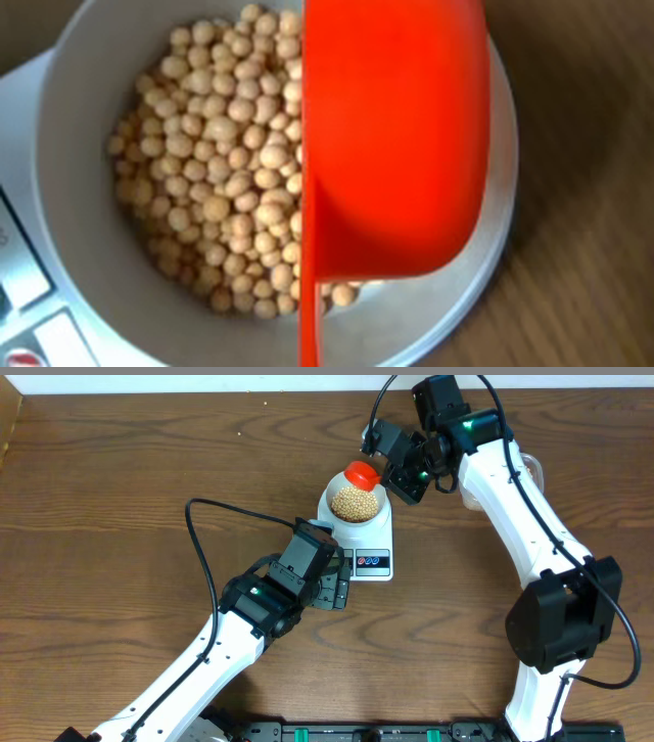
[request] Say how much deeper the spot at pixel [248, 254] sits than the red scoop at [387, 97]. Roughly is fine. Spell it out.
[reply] four inches
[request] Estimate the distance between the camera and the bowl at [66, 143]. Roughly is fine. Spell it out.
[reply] seven inches
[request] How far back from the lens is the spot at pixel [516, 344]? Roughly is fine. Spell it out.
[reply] ten inches
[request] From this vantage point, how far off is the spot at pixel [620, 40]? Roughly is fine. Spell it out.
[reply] ten inches
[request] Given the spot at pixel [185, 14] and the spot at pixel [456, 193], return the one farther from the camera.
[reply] the spot at pixel [185, 14]
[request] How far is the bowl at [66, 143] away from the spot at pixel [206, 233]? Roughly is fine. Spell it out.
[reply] two inches
